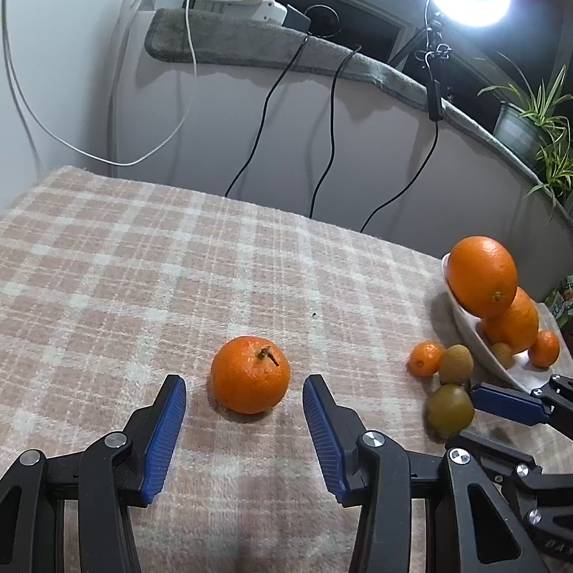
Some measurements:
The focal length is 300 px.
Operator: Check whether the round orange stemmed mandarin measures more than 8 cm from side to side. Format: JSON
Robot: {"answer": false}
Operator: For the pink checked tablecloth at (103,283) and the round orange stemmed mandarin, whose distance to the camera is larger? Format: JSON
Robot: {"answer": "pink checked tablecloth"}
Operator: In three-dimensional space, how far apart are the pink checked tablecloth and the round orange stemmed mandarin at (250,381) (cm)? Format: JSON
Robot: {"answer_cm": 11.1}
